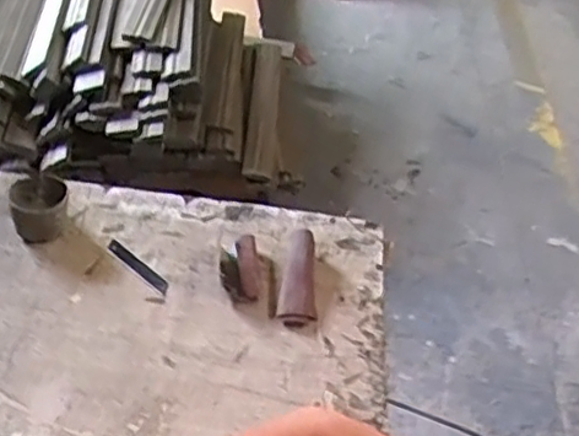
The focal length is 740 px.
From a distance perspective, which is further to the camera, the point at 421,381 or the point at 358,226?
the point at 421,381

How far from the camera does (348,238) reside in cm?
93.3

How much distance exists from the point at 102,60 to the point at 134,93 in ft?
0.497

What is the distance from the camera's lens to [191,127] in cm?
199.5

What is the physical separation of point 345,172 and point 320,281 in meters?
1.581

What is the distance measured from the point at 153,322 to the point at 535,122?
7.327ft

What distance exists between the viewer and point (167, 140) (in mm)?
1970

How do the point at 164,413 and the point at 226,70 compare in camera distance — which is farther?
the point at 226,70

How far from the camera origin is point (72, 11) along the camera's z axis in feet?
7.119

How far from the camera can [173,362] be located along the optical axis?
2.548 ft

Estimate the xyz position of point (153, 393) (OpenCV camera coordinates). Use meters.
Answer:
(-0.139, 0.180, 0.746)

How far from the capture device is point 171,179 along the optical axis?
6.606 feet

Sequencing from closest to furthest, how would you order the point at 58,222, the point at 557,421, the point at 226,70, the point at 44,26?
the point at 58,222 < the point at 557,421 < the point at 44,26 < the point at 226,70

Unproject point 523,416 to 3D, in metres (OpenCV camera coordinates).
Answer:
(0.575, 0.489, 1.791)

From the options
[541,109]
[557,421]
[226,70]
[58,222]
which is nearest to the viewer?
[58,222]

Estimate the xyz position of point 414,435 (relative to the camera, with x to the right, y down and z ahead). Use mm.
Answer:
(297, 518, 1734)

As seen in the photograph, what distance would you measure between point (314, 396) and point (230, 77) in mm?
1731

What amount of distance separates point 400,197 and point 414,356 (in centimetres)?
57.2

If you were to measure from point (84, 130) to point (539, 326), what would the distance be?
1.317m

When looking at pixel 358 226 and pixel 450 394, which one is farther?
pixel 450 394

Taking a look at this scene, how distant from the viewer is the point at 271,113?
246.6 cm

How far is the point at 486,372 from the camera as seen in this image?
1848 millimetres

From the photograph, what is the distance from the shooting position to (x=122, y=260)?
873 millimetres
